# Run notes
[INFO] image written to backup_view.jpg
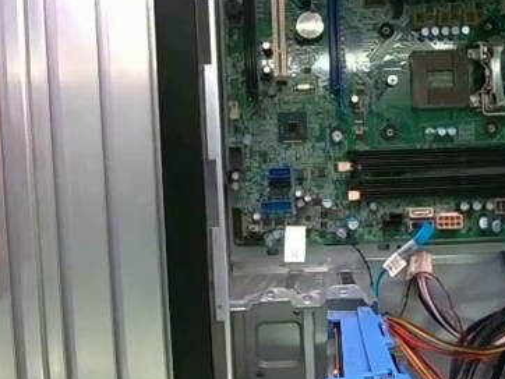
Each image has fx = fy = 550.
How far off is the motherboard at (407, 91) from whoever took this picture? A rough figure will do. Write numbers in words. four hundred one millimetres
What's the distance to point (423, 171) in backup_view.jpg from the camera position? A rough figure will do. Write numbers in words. three hundred ninety-four millimetres
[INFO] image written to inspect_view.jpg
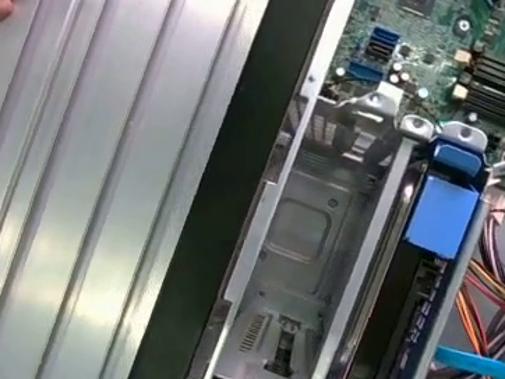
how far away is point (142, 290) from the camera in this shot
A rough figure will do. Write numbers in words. three hundred seventy-two millimetres
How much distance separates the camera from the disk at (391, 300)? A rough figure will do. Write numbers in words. two hundred three millimetres
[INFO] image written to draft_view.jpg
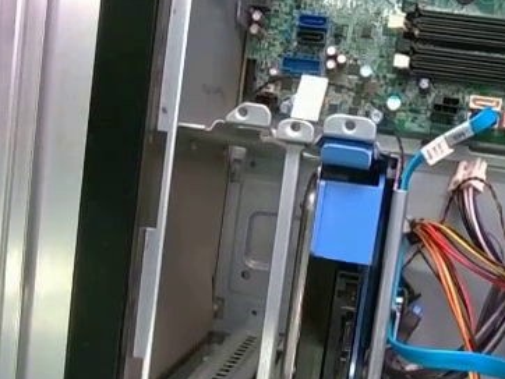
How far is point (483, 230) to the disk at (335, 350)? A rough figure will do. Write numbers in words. one hundred forty-one millimetres
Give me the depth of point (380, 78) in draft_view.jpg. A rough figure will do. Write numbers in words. three hundred fourteen millimetres
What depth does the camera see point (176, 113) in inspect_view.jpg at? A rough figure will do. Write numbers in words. three hundred seventy-two millimetres
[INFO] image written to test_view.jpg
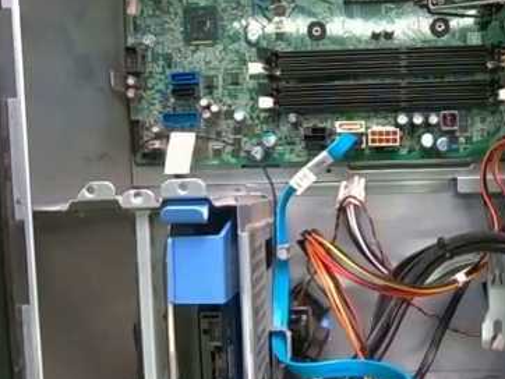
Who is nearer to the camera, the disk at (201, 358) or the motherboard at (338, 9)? the disk
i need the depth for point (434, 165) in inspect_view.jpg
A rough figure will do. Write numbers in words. two hundred one millimetres
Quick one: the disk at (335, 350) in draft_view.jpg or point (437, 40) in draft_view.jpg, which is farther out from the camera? point (437, 40) in draft_view.jpg
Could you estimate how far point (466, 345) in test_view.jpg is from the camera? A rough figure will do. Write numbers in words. three hundred forty-two millimetres
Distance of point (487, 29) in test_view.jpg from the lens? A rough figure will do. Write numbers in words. three hundred twenty-five millimetres
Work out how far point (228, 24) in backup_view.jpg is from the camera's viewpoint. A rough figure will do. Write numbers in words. four hundred eighteen millimetres
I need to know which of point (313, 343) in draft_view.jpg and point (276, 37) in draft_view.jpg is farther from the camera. point (276, 37) in draft_view.jpg
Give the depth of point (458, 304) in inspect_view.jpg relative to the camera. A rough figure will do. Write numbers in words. two hundred eighty millimetres
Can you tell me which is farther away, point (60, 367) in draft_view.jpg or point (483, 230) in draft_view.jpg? point (60, 367) in draft_view.jpg
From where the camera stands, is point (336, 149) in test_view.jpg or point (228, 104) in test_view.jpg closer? point (336, 149) in test_view.jpg
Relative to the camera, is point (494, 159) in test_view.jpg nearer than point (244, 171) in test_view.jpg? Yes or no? yes
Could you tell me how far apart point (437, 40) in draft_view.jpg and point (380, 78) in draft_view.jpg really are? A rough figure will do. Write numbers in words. thirty-seven millimetres
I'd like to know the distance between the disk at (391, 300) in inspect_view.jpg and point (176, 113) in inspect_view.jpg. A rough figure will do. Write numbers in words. two hundred seventeen millimetres
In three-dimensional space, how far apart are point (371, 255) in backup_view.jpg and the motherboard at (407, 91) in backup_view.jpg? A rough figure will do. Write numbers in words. one hundred twenty-five millimetres
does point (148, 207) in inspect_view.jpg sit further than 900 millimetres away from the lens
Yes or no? no
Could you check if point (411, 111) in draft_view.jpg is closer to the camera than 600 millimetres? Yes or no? yes
